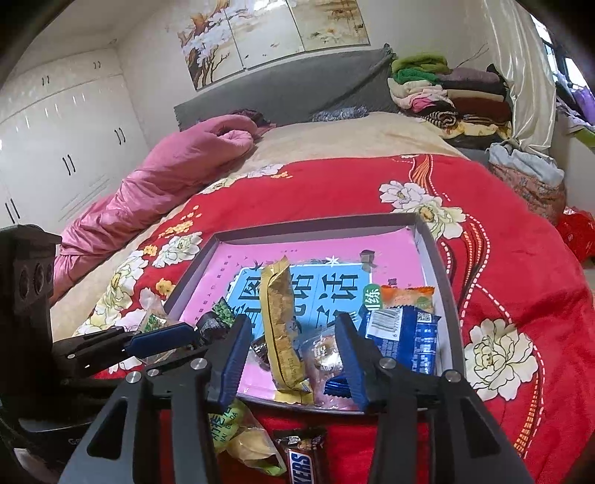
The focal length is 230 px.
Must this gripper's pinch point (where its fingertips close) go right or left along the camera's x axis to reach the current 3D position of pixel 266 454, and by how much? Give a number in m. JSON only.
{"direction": "left", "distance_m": 0.021}

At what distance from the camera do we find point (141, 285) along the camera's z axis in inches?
12.42

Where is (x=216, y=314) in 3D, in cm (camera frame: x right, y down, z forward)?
(-7.8, 5.3, 21.3)

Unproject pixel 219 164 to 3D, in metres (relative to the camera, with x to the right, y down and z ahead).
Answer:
(-0.295, -0.375, 0.806)

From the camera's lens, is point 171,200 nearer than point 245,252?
No

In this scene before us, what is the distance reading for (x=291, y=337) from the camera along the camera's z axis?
16.2 centimetres

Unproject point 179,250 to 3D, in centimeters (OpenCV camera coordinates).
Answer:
(-20.1, -1.8, 36.2)

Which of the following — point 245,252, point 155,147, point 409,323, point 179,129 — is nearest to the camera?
point 409,323

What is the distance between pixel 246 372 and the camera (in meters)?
0.187

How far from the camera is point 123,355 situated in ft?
0.411

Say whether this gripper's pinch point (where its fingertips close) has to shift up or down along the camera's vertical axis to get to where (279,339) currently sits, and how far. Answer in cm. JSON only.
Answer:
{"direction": "down", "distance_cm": 2.0}

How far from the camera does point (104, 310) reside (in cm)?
32.1

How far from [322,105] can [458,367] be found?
1991 mm

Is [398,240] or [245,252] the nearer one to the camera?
[398,240]

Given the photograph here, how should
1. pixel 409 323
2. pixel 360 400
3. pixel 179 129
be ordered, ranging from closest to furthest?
pixel 360 400
pixel 409 323
pixel 179 129

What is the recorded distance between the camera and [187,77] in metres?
1.638

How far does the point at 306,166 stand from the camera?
0.564m

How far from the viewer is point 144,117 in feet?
6.292

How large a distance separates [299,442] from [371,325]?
0.331ft

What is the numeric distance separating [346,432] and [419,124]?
119.8 centimetres

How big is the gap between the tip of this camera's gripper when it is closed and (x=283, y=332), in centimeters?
3.5

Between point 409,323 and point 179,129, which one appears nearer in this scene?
point 409,323

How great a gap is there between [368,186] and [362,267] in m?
0.222

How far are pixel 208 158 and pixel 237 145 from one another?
0.613 feet

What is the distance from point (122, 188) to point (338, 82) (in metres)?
1.759

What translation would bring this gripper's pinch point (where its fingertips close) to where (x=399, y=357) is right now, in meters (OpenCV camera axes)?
(0.059, 0.020, -0.015)

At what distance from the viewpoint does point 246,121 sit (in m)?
1.190
